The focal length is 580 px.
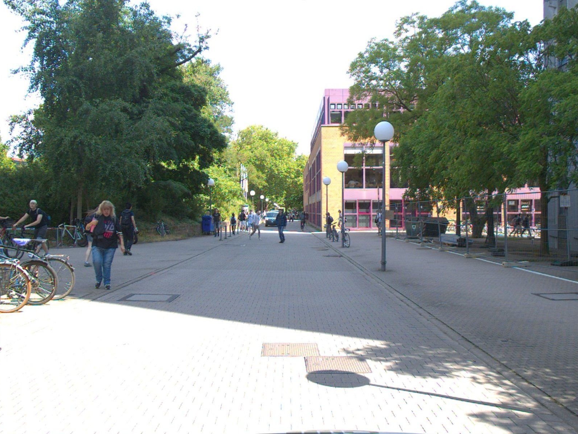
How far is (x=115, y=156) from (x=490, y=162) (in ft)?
51.1

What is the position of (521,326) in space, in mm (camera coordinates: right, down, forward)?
(3122, 1396, 7766)

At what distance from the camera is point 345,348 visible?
6705mm

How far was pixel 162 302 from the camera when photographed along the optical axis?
9.97 meters

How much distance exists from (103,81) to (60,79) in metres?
2.21

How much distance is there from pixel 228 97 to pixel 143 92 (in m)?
46.5

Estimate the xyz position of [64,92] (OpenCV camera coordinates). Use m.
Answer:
(-9.25, -4.87, 24.21)

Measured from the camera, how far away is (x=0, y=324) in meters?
5.15

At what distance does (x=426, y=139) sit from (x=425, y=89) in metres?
6.27

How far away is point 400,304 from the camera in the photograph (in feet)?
32.7

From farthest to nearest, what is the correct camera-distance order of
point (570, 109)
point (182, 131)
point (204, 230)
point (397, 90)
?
1. point (204, 230)
2. point (182, 131)
3. point (397, 90)
4. point (570, 109)

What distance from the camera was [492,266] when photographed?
16.1 metres

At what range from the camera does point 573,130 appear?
16056 millimetres

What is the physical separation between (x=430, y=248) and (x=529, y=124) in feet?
22.8

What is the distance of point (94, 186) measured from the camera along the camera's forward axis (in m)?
27.8

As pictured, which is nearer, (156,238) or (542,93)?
(542,93)

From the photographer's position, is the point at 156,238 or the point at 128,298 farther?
the point at 156,238

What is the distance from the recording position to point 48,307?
9.09 m

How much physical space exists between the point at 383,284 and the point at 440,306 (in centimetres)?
358

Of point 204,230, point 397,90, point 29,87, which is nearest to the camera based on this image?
point 29,87

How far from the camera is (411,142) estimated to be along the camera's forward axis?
28.9 meters

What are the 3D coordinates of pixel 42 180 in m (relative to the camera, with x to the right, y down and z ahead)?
(-11.52, -1.61, 27.47)

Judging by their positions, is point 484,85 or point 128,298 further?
point 484,85
